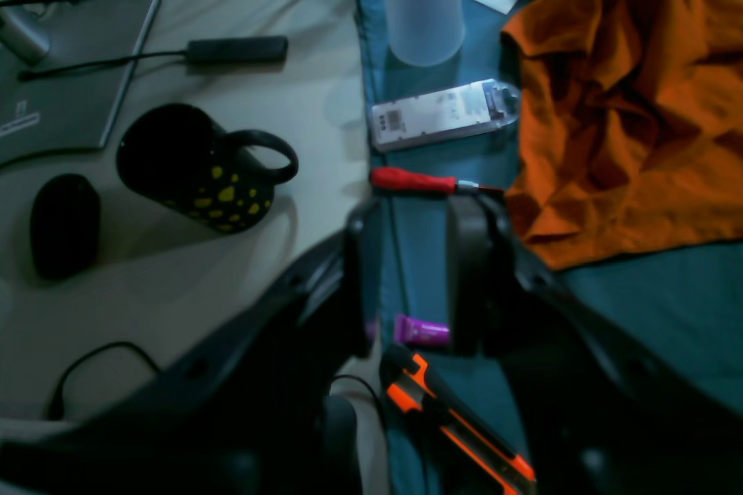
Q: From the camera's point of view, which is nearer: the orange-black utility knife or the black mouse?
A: the orange-black utility knife
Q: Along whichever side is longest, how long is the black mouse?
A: 10.4 cm
